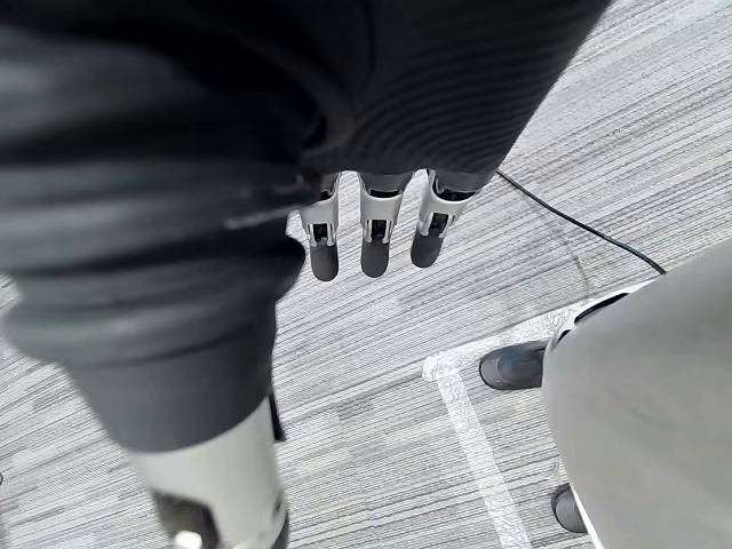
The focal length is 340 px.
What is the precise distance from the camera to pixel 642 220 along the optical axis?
0.494 metres

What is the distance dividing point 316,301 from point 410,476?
0.338 meters

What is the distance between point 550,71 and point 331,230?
11.2 cm

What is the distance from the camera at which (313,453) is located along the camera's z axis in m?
0.623

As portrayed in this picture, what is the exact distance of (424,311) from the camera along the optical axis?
584 mm

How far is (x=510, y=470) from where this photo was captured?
51.8 centimetres

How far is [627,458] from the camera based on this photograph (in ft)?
0.395

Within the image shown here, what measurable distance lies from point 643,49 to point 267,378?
2.430 ft

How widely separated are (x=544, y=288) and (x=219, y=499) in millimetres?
561

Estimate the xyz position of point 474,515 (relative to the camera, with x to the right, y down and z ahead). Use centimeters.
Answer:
(18.1, 34.8, 52.8)

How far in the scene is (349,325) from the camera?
2.053 feet

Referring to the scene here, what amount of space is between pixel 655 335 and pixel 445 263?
18.19 inches

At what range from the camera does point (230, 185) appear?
0.151 ft

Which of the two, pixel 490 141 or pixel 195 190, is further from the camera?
pixel 490 141

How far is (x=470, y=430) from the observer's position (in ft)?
1.779

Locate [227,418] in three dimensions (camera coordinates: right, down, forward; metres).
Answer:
(-0.022, 0.023, 0.060)

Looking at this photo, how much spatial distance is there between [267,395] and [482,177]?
0.281 ft

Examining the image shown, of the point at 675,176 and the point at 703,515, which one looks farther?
the point at 675,176

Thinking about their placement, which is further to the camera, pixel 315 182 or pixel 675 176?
pixel 675 176

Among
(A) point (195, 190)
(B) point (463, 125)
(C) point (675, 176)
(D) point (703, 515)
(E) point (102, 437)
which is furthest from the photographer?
(E) point (102, 437)

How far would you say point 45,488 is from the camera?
0.875 metres

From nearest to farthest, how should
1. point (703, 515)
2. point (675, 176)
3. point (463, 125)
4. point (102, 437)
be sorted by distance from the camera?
point (463, 125), point (703, 515), point (675, 176), point (102, 437)

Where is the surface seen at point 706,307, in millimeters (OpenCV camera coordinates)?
(118, 6, 114)
